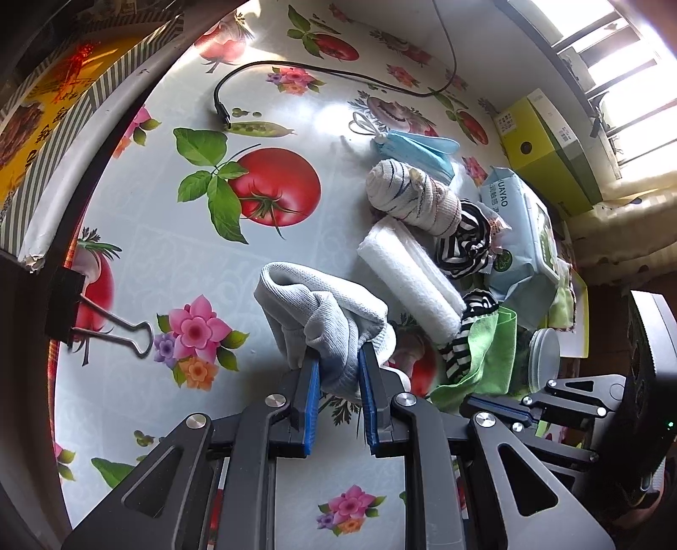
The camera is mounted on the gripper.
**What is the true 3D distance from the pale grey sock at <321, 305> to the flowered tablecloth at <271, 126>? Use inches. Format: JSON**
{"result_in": 6.5}

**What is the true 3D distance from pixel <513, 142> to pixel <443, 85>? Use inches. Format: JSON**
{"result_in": 6.3}

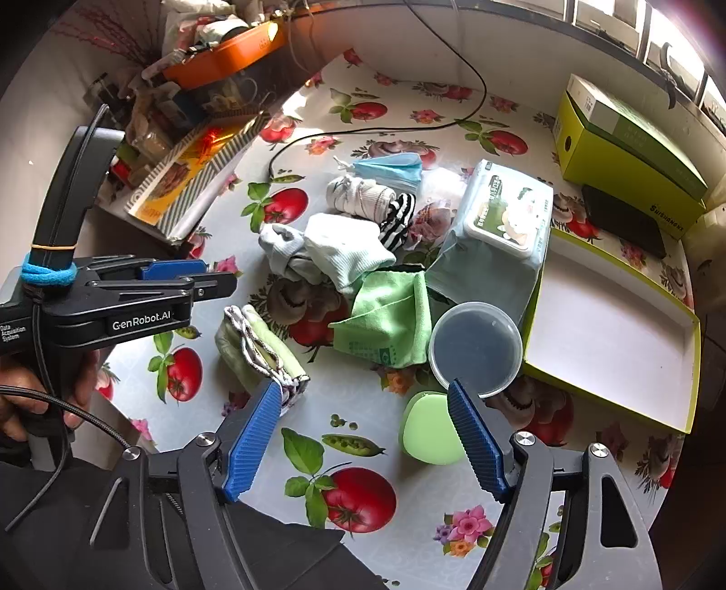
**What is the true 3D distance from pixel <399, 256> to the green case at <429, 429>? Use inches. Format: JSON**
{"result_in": 7.1}

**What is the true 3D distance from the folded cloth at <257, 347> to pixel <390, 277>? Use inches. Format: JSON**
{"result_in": 5.3}

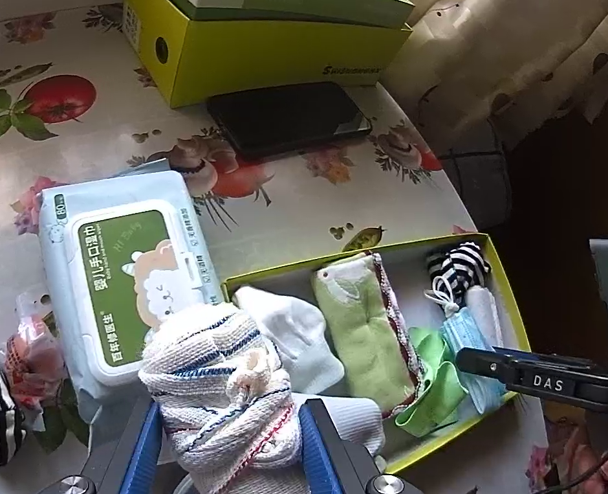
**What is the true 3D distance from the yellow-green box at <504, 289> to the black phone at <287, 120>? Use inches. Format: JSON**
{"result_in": 10.5}

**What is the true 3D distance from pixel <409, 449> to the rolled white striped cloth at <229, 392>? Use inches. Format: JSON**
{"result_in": 8.5}

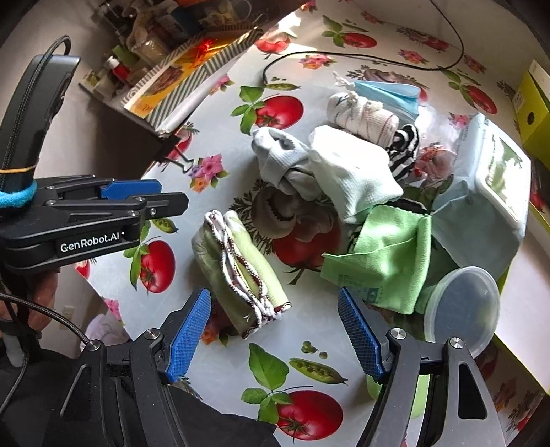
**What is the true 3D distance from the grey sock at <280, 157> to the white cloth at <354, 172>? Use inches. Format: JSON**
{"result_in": 2.6}

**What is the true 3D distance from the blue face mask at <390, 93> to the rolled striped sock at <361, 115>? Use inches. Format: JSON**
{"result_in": 2.8}

